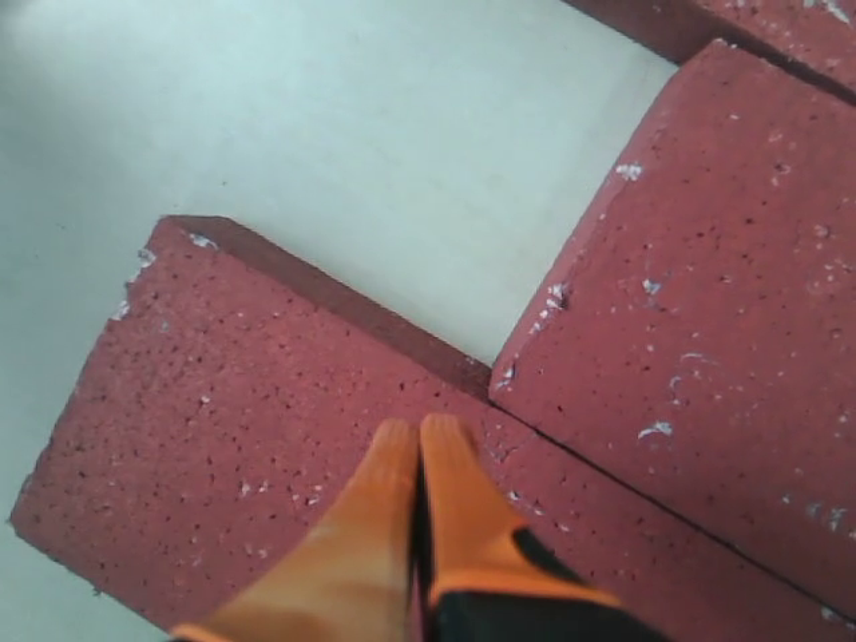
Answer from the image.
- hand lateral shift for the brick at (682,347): right: 7.4 centimetres
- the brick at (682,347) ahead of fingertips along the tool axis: 6.7 centimetres
